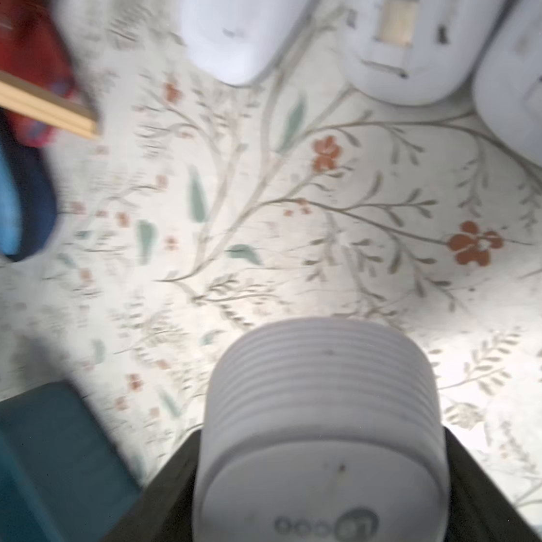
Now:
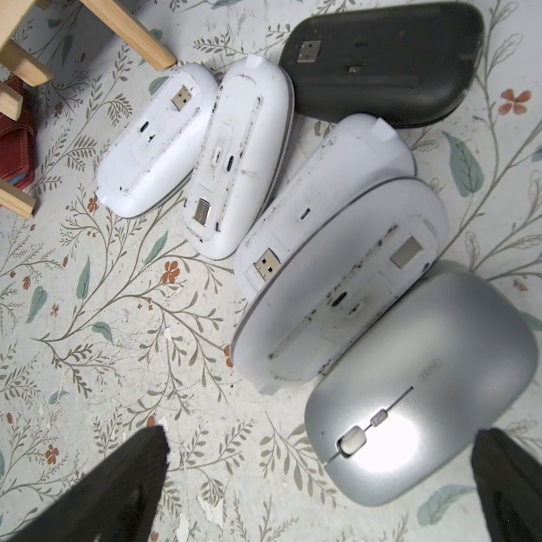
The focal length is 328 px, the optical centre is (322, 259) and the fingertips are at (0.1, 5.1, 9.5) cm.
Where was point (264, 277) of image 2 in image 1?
out of view
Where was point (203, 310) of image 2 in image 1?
[396, 195]
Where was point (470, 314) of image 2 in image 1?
out of view
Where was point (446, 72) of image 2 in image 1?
out of view
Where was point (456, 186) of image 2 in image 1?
out of view
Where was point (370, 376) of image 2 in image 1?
out of view
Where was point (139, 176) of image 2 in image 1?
out of view
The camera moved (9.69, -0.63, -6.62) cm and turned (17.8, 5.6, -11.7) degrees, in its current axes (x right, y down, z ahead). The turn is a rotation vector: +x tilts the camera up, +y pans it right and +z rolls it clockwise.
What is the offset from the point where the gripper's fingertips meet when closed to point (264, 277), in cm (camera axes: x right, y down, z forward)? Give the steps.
Match in image 1: out of view, so can't triangulate
Depth ~ 17.4 cm
Right of the camera = (x - centre x) * depth / focal length = (264 - 322) * 17.4 / 328 = -3.1 cm
Down from the camera = (y - centre y) * depth / focal length = (277 - 259) * 17.4 / 328 = 1.0 cm
Offset = (right, down, depth) - fingertips = (-3.1, 1.0, 17.4) - (0.1, 5.1, 9.5) = (-3.2, -4.1, 7.9) cm
Between the fingers? no
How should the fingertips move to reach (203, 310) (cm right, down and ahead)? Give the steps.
Match in image 1: (396, 195)
Lens distortion: small
Without the rotation = (396, 195) rotated by (-17.8, -5.6, 11.7) degrees = (363, 310)
Disparity in x = 363 - 203 = 160 px
Pixels from centre = 363 - 322 = 41 px
Depth = (focal length * move right - pixels from centre * move ahead) / disparity = (328 * 9.69 - 41 * (-6.62)) / 160 = (3178.32 - (-271.42)) / 160 = 3449.74 / 160 = 21.6 cm
Right of the camera ~ -7.9 cm
Down from the camera ~ 3.1 cm
Offset = (right, down, depth) - fingertips = (-7.9, 3.1, 21.6) - (0.1, 5.1, 9.5) = (-8.0, -2.0, 12.1) cm
Between the fingers? no
